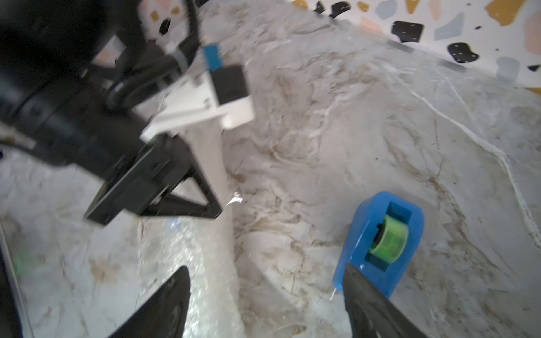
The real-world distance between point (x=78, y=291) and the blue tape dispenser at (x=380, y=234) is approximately 41cm.
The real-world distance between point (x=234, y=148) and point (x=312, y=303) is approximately 24cm.
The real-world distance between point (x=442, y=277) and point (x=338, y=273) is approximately 12cm.
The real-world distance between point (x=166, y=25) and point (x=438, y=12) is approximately 64cm.
